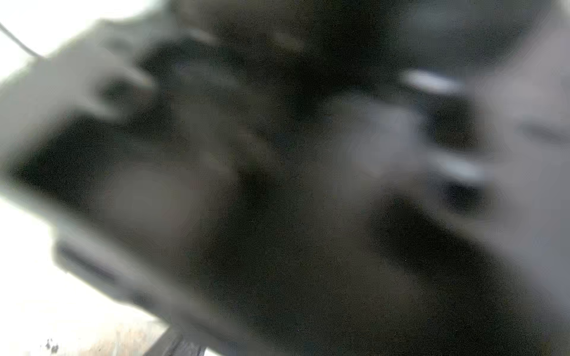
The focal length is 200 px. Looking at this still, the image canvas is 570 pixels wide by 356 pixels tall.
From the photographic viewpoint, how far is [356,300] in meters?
0.036

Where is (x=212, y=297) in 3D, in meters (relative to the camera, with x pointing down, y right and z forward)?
(0.018, -0.011, 0.036)

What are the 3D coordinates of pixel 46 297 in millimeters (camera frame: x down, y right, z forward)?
(77, -177, 152)

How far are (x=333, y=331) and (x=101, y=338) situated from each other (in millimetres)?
193

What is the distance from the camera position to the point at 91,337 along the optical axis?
5.74 inches

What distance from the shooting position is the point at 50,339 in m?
0.148

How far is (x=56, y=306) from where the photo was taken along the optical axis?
151mm

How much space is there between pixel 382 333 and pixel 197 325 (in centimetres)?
3.3

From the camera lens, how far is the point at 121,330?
0.144m

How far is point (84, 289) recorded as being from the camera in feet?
0.492

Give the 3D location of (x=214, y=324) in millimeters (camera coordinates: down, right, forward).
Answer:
(22, -11, 36)

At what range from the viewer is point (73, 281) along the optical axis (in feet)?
0.498

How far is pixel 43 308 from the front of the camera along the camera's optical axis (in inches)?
5.96

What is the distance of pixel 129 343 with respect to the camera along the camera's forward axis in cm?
14.3
